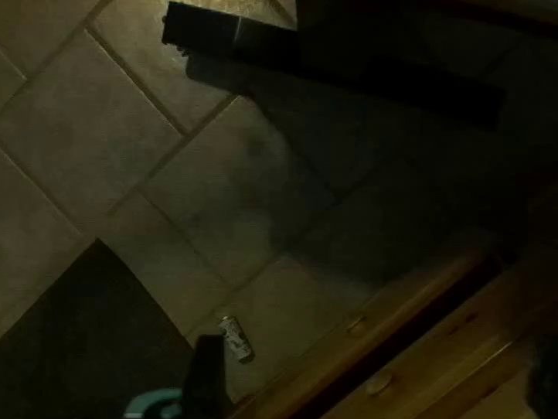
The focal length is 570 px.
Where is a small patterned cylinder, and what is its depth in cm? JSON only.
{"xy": [236, 338], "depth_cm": 122.9}
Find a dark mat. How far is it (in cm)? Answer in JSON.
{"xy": [68, 355], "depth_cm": 127.2}
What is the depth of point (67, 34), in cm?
114.5
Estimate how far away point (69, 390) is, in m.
1.29
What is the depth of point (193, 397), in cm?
12.4
